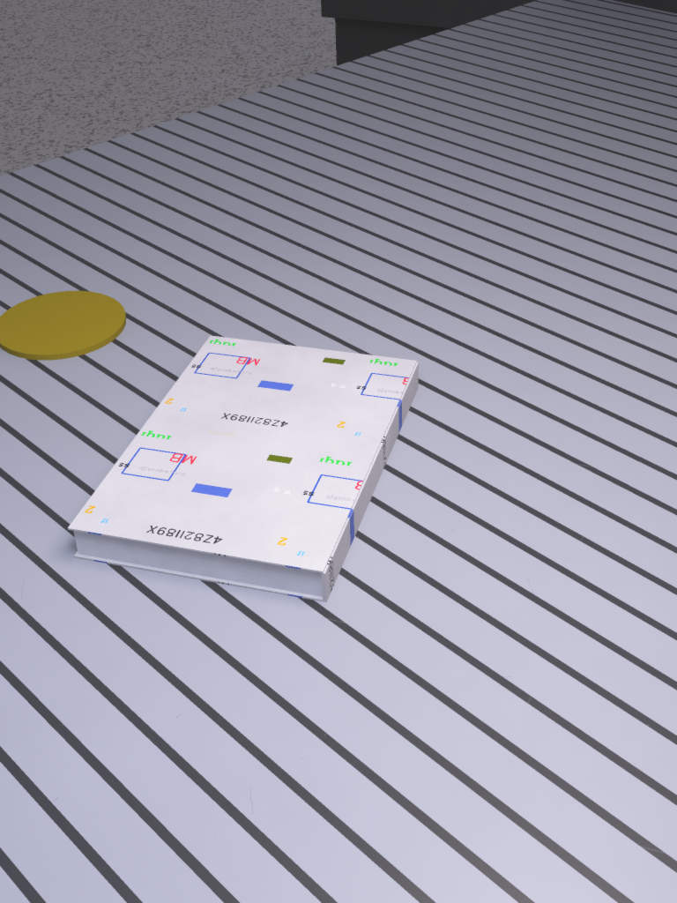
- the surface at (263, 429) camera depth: 630 mm.
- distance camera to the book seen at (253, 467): 602 mm.
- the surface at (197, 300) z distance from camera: 793 mm.
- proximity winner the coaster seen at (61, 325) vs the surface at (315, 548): The surface at (315, 548).
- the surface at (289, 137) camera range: 1038 mm.
